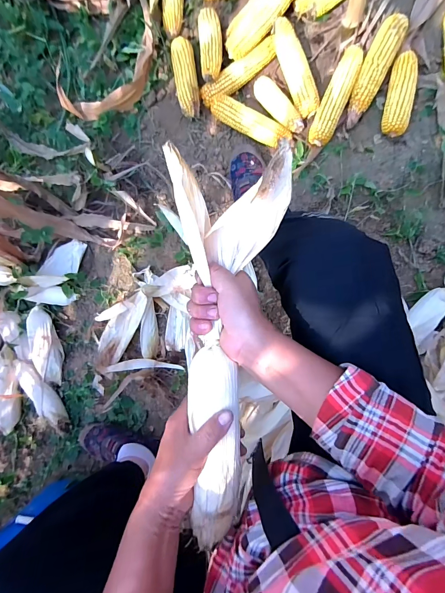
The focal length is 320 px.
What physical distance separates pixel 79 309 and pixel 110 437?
34.5 cm

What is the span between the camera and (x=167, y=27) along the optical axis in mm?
750

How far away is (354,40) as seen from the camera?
67.1cm

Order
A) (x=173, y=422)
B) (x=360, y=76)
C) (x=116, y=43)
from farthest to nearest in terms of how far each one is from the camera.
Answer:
(x=116, y=43)
(x=360, y=76)
(x=173, y=422)

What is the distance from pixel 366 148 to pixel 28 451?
114.8cm

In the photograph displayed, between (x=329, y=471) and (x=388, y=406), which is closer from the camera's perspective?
(x=388, y=406)

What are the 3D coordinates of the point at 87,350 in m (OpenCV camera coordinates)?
(-0.367, 0.145, 0.851)

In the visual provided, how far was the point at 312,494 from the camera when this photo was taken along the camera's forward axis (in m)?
0.336

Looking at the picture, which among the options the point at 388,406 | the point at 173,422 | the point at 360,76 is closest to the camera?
the point at 388,406

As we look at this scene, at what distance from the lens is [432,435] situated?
0.903 feet

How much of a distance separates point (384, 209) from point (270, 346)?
1.871 feet

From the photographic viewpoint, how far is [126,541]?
0.301 meters

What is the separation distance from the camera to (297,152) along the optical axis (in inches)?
28.61

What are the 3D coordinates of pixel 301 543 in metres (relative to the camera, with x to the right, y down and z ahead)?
(0.064, 0.200, 0.256)

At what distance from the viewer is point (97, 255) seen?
838mm

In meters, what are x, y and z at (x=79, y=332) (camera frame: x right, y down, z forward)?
(-0.395, 0.099, 0.867)

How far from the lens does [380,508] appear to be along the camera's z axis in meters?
0.316

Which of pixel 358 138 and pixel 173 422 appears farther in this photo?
pixel 358 138

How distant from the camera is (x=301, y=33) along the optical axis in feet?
2.332

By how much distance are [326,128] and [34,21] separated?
0.818 m

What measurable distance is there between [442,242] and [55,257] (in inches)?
36.70

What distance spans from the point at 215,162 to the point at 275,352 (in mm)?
591

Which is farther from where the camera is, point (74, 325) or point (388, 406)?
point (74, 325)
